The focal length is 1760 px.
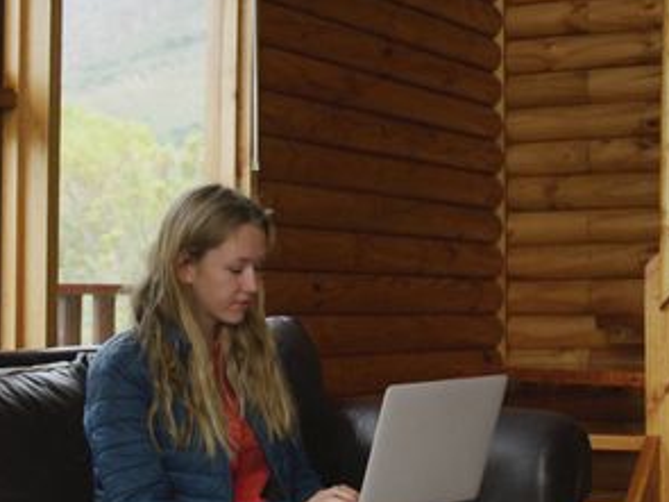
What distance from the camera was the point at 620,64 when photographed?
263 inches

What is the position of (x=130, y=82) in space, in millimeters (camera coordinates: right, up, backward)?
(-547, 450, -4755)

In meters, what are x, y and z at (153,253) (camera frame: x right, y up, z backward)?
(-0.33, 0.00, -3.26)

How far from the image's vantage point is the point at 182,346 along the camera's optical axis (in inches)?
125

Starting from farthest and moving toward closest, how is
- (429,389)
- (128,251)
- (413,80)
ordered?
(413,80), (128,251), (429,389)

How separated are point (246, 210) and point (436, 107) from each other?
3127 mm

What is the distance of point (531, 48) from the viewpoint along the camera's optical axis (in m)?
6.81

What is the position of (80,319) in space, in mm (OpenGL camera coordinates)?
(-657, -176, -4580)

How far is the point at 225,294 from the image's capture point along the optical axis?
10.6ft

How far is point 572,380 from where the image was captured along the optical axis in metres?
6.44

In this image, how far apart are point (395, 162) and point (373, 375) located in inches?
30.1

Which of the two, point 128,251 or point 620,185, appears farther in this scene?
point 620,185

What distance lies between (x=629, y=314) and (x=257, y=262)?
3.47 metres

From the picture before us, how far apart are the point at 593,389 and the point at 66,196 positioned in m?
2.90

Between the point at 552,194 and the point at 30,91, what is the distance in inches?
116

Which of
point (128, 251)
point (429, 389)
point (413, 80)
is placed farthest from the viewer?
point (413, 80)

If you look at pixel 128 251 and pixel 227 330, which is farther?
pixel 128 251

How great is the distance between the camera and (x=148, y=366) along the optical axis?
123 inches

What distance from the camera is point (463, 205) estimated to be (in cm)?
656

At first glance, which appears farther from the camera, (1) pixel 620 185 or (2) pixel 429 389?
(1) pixel 620 185

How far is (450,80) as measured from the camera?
644 centimetres

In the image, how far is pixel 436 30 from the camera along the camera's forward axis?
20.8ft

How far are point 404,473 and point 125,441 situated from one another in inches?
19.3
